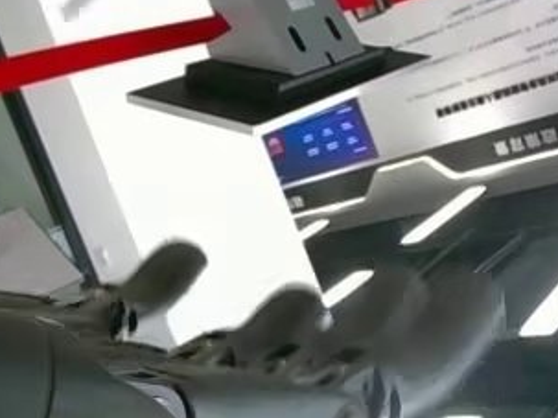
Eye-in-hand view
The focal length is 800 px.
I'm wondering how far the point at (190, 157) is from the point at (142, 185). I need it in metres. Digits only.
0.28
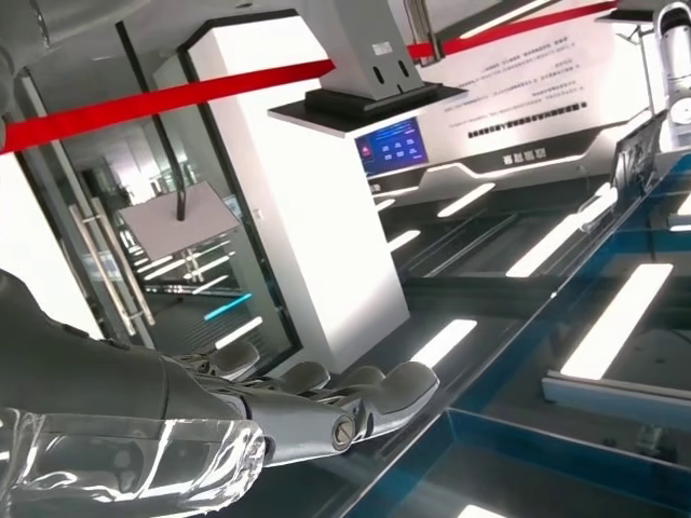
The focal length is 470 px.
I'm wondering how far the point at (333, 363) is from the point at (214, 316). I need it in metres. Digits only.
1.00
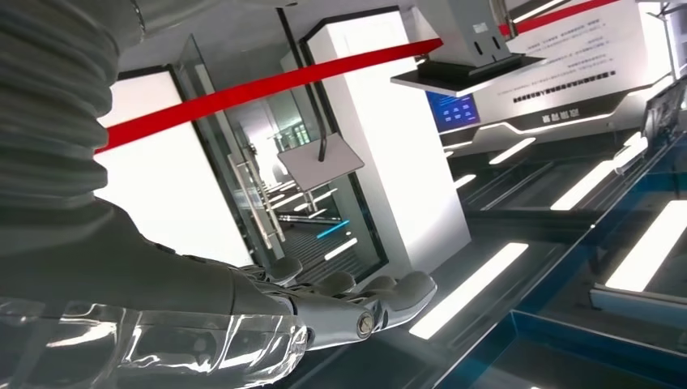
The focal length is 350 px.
I'm wondering how far the point at (491, 114) is from the point at (177, 62). I need it in metres. Digits only.
5.43
